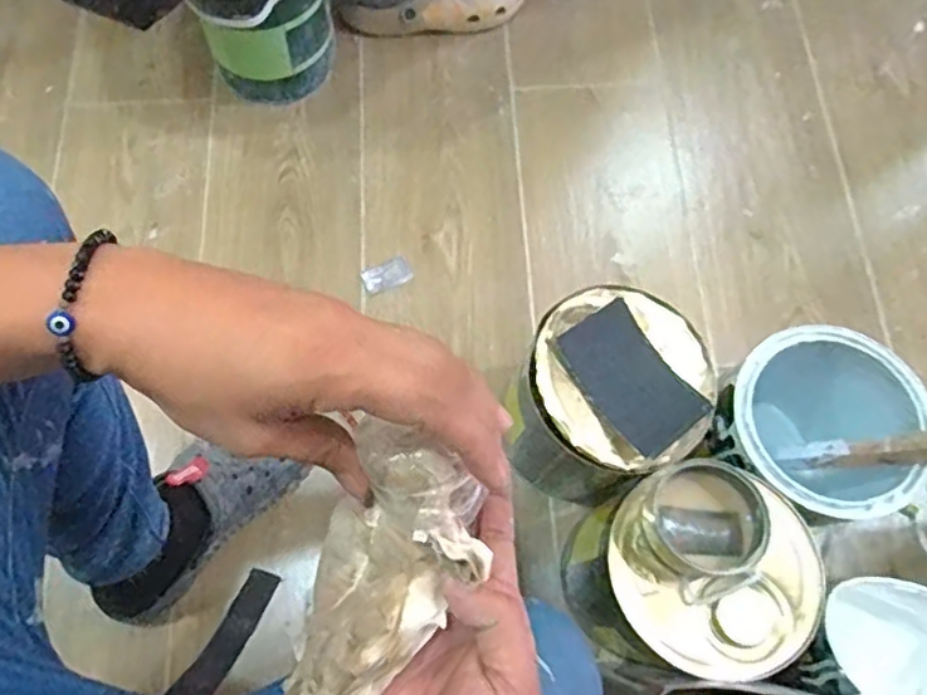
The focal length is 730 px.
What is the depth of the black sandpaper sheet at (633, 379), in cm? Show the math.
Opposite edges: (577, 323), (678, 442)
True span: about 13.1 cm
Apparent span = sqrt((678 - 577)^2 + (442 - 323)^2) = 156 px
Distance from the camera = focal length * true span / apparent span = 730 * 13.1 / 156 = 61.3 cm
